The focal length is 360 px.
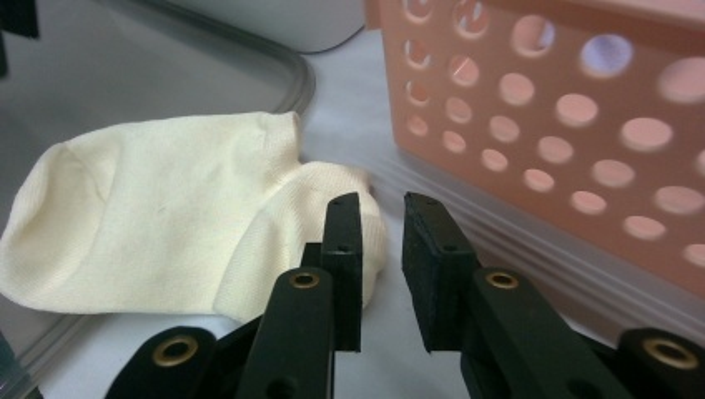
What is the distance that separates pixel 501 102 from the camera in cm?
9.9

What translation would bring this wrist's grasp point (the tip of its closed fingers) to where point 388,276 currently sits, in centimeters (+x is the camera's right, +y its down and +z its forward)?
(0.3, 1.8, 0.2)

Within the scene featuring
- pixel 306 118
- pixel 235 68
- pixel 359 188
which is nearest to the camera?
pixel 359 188

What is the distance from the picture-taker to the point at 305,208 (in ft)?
0.39

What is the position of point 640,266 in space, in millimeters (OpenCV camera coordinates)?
(91, 21, 113)

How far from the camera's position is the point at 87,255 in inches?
4.88

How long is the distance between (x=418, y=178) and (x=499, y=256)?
4.3 cm

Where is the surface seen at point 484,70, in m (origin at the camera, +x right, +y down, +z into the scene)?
(0.035, -0.034, 0.094)

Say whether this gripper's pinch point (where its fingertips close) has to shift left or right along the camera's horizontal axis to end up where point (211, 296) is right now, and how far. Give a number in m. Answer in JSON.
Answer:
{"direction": "left", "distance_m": 0.052}

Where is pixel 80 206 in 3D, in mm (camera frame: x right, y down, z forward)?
(-108, 3, 143)

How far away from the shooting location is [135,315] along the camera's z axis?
4.88 inches

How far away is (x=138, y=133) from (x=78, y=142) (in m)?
0.03

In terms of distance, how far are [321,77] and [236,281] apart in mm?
124

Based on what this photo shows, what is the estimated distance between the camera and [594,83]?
0.259ft

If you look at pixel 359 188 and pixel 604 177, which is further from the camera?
pixel 359 188

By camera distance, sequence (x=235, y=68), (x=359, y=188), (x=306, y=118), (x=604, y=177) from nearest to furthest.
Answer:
(x=604, y=177) → (x=359, y=188) → (x=306, y=118) → (x=235, y=68)

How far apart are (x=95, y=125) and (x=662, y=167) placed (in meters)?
0.23

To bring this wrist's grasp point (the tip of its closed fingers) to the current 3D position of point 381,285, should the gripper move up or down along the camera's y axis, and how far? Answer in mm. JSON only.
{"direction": "down", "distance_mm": 21}

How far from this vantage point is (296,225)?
0.11 m

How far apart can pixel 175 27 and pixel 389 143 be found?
17.1cm

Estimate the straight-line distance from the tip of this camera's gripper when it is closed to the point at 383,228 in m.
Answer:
0.007

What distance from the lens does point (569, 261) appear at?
121 millimetres

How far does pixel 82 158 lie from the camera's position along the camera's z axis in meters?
0.15

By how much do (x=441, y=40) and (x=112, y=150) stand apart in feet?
0.45

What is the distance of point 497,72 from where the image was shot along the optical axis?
0.09 m

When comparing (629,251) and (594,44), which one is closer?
(594,44)

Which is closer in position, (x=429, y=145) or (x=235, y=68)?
(x=429, y=145)
